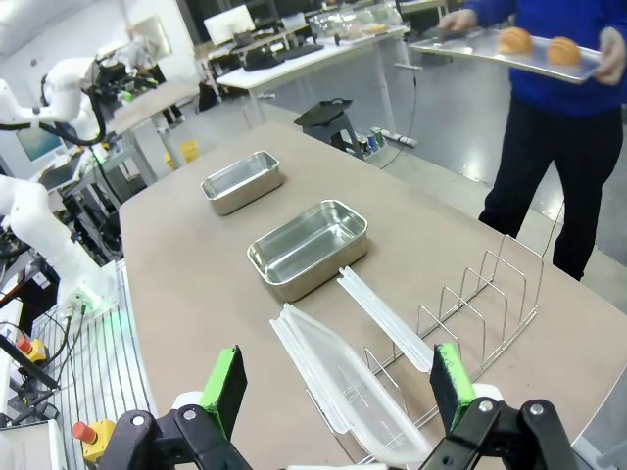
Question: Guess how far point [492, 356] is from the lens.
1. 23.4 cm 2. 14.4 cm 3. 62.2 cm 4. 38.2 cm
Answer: 4. 38.2 cm

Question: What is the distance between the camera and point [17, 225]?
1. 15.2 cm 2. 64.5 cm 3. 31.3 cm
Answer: 2. 64.5 cm

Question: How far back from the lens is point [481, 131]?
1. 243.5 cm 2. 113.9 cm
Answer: 1. 243.5 cm

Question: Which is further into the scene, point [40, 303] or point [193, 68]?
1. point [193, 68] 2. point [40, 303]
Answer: 1. point [193, 68]

